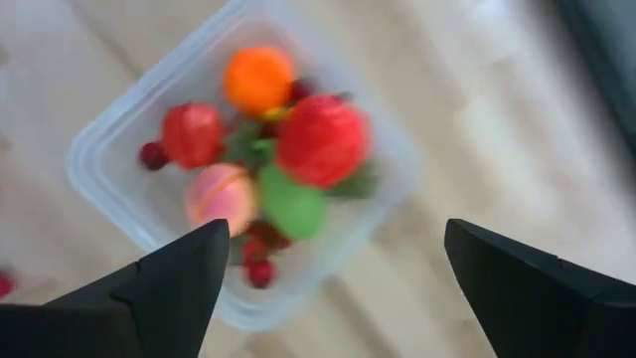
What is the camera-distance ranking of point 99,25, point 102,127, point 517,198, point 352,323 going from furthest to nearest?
point 517,198 → point 352,323 → point 99,25 → point 102,127

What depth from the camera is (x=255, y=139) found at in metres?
0.23

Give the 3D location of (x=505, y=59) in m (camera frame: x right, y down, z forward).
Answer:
(0.181, -0.114, 0.309)

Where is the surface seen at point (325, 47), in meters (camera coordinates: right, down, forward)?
(0.007, -0.112, 0.276)

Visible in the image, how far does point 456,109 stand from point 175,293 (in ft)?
0.97

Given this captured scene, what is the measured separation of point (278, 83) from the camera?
0.757ft

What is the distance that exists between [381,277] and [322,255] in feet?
0.20

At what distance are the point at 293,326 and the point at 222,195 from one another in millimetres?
144

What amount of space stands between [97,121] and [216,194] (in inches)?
3.21

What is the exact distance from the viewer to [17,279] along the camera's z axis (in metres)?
0.24

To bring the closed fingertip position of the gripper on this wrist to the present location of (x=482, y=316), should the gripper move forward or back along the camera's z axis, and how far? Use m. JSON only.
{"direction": "back", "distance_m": 0.019}

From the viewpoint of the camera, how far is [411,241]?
11.99 inches

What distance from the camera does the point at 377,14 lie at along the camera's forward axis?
0.927ft

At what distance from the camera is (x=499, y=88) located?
1.018 ft

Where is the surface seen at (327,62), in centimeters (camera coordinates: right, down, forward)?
(0.9, -9.9, 27.7)

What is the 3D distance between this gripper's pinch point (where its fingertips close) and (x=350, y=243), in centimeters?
18.9

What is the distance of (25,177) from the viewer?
0.791 ft

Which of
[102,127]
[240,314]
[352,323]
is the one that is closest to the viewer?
[102,127]

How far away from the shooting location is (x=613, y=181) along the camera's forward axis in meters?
0.34

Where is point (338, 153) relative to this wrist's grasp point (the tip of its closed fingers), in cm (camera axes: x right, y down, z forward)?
(0.2, -3.3, 9.0)

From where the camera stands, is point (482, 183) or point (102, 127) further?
point (482, 183)

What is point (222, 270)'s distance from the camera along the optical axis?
0.324 ft

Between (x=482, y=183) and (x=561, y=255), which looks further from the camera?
(x=561, y=255)

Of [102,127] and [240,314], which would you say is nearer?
[102,127]

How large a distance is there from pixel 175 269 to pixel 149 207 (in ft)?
0.70

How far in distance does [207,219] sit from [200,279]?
0.495 ft

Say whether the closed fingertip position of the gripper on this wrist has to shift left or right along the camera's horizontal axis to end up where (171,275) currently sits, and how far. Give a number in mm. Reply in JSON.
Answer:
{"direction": "left", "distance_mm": 42}
